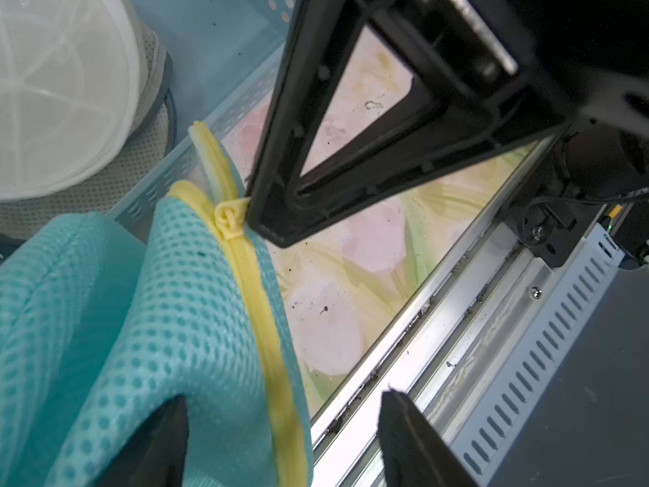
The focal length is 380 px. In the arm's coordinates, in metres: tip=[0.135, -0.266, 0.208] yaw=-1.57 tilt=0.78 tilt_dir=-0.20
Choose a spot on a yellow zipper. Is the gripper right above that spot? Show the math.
Yellow zipper: pixel (263, 318)
Going straight down, the gripper lands at: (276, 406)
Error right in the image ≈ -0.004 m
Error up in the image ≈ 0.022 m
Image right, in the arm's axes = (cos(yaw), sin(yaw)) = (cos(-1.57), sin(-1.57)) = (0.001, -1.000)
Image up, in the arm's axes = (-sin(yaw), cos(yaw)) = (1.000, 0.001)
Move = error right · image right + error up · image up = -0.004 · (0.001, -1.000) + 0.022 · (1.000, 0.001) = (0.022, 0.004) m
Goal = tip + move = (0.135, -0.266) + (0.022, 0.004) = (0.157, -0.262) m
Length of the move = √(0.022² + 0.004²) = 0.022 m
Lined up (within 0.02 m)? 0.022 ≥ 0.02, so no
